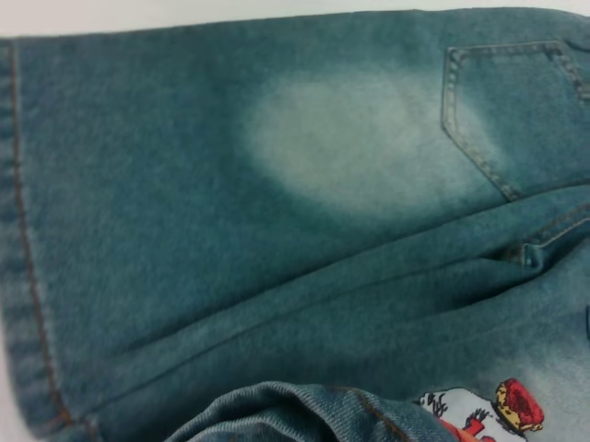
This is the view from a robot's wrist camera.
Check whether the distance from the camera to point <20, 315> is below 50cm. Yes.
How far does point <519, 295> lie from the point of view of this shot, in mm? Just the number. 275
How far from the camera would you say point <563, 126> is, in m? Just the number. 0.36
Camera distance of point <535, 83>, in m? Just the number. 0.37
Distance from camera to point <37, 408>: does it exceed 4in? Yes.
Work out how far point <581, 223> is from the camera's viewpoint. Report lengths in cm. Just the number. 30
